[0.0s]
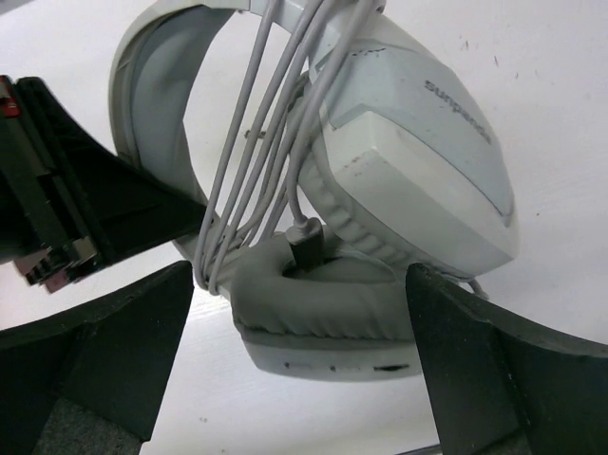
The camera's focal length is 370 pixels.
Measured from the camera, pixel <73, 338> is 77 mm away.
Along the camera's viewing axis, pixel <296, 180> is 149 mm out.
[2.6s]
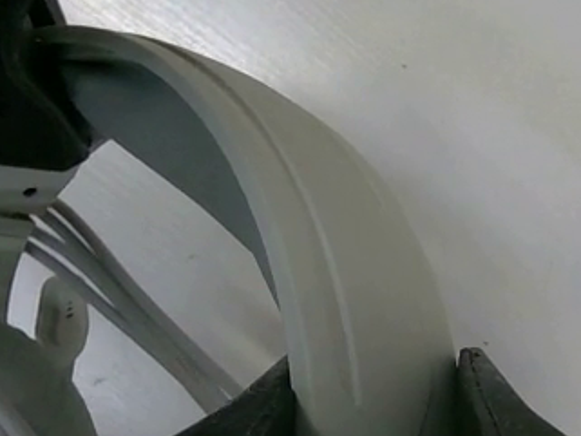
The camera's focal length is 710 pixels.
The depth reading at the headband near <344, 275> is 120 mm.
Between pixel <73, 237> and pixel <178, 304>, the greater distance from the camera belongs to pixel <178, 304>.
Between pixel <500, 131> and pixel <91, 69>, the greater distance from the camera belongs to pixel <500, 131>.
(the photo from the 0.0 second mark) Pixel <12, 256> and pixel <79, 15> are 493 mm apart.
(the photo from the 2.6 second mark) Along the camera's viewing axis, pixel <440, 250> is 366 mm out.
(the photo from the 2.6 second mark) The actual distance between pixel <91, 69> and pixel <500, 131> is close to 250 mm.
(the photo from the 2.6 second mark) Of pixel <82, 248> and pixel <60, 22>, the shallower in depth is pixel <60, 22>.
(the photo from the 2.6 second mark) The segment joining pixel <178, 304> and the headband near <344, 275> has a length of 269 mm.
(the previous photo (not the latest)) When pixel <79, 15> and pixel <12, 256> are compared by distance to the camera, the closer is pixel <12, 256>.
